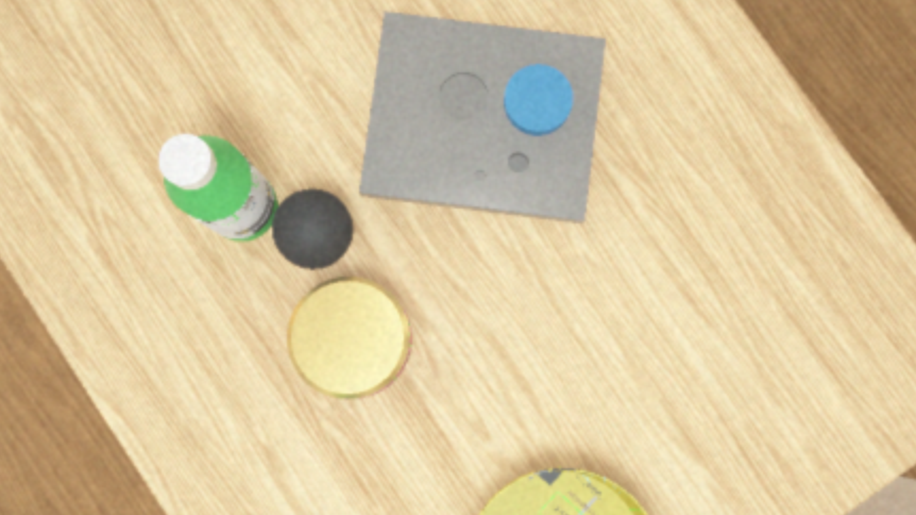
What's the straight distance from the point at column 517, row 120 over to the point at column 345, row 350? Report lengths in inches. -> 8.0
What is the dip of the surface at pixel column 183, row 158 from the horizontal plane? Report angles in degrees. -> 0
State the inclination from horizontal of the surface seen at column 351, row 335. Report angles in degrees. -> 0
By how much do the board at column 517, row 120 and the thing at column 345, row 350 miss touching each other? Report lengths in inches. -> 2.5
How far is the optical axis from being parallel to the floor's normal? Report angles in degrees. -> 8
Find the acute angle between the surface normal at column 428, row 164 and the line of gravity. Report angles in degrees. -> 0
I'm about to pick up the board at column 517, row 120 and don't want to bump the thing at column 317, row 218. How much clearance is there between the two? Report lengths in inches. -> 0.6
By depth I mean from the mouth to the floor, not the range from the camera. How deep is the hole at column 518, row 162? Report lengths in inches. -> 0.4
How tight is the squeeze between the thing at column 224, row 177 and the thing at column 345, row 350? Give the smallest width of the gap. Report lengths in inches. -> 2.3
